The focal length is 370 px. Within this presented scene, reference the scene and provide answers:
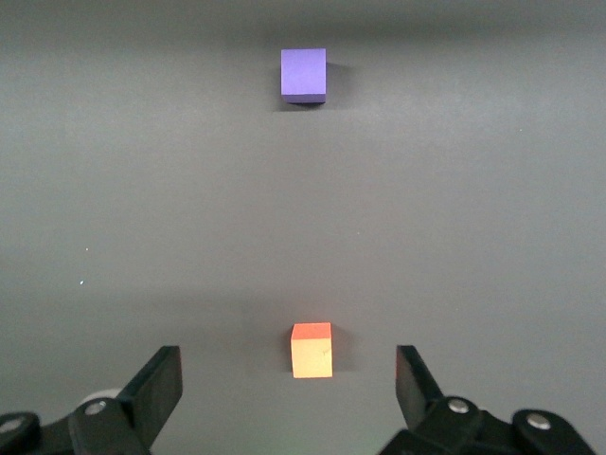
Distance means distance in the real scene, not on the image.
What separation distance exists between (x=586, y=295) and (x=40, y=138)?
91.5 cm

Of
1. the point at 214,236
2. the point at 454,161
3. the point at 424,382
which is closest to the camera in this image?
the point at 424,382

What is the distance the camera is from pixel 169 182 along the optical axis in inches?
23.26

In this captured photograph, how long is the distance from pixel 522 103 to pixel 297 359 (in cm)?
51.4

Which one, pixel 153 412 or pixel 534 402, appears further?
pixel 534 402

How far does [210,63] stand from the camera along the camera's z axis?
563mm

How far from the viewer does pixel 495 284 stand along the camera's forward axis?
0.58 metres

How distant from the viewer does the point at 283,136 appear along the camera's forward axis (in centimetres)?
57.0

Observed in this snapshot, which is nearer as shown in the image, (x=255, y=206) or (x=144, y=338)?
(x=255, y=206)

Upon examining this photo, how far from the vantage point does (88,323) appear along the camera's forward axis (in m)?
0.63

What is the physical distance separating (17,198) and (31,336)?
24.5 centimetres

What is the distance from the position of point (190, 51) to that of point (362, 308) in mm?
487

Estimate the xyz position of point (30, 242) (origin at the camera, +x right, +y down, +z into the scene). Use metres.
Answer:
(-0.469, 0.023, 0.620)

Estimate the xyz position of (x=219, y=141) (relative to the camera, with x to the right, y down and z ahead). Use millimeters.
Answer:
(-136, -138, 577)

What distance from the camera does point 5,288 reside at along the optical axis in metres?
0.63

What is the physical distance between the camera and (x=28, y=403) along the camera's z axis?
2.168ft

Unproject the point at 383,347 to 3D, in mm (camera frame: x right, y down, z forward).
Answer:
(129, 196, 606)

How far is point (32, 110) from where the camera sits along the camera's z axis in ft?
1.93

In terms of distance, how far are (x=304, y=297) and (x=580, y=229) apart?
17.47 inches

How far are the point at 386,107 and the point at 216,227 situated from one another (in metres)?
0.33

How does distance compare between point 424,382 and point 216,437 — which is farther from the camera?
point 216,437

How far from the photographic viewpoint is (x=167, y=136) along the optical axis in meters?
0.58

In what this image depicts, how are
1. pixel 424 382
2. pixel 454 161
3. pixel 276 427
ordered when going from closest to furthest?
pixel 424 382 < pixel 454 161 < pixel 276 427
